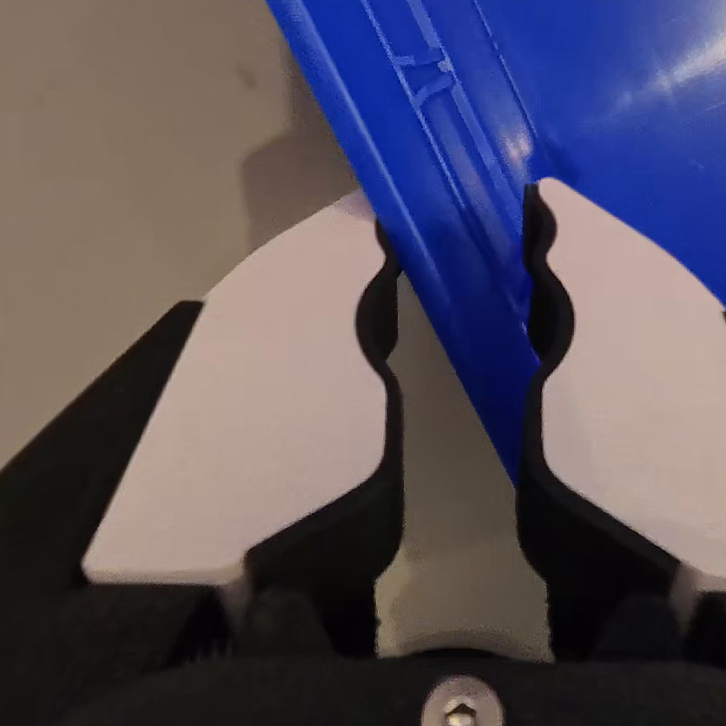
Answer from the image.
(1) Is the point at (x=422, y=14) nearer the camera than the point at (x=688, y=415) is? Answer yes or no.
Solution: no
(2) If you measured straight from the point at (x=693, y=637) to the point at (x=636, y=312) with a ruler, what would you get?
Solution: Looks like 40 mm.
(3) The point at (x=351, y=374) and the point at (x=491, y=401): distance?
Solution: About 50 mm, straight-line.
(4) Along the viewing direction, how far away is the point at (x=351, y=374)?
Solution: 86 mm or so.
